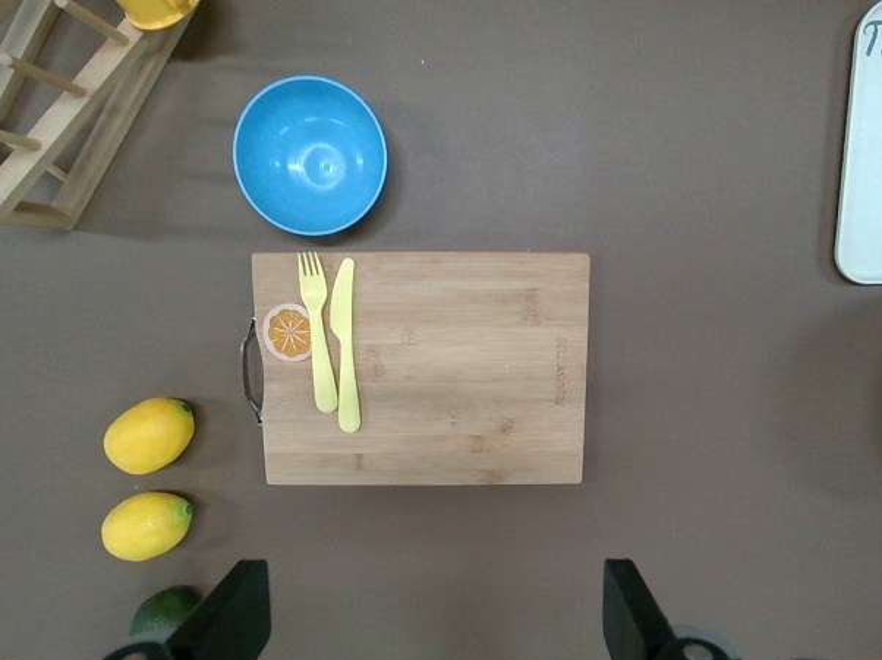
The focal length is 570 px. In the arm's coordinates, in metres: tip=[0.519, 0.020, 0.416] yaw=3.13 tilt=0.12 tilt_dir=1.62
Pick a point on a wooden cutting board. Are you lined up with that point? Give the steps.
Wooden cutting board: at (471, 340)
Where the gripper would land: (460, 337)
Error right in the picture: about 0.010 m
Error up in the picture: about -0.004 m
Picture right, in the arm's axes = (cos(yaw), sin(yaw)) = (cos(3.13), sin(3.13)) = (-1.000, 0.012)
Picture up, in the arm's axes = (-sin(yaw), cos(yaw)) = (-0.012, -1.000)
Move = error right * picture right + error up * picture up = 0.010 * (-1.000, 0.012) + (-0.004) * (-0.012, -1.000) = (-0.010, 0.004) m
Target = tip + move = (0.519, 0.020) + (-0.010, 0.004) = (0.509, 0.024) m
Distance to move = sqrt((-0.010)^2 + 0.004^2) = 0.011 m
Lined up (within 0.02 m)? 0.011 < 0.02, so yes
